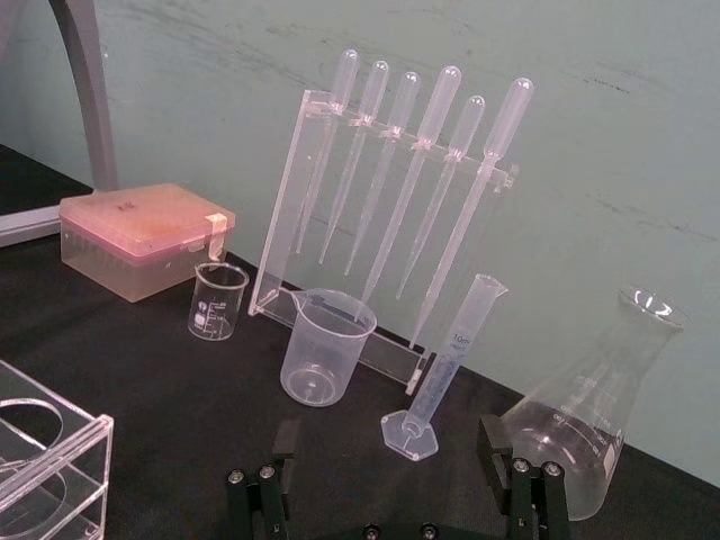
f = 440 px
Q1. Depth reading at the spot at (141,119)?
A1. Roughly 29.4 inches.

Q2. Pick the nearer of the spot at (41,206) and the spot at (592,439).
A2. The spot at (592,439).

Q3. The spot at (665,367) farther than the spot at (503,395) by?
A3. Roughly 7.5 inches.

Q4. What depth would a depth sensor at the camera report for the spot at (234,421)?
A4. Roughly 10.8 inches.

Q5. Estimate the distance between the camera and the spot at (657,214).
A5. Roughly 20.9 inches.

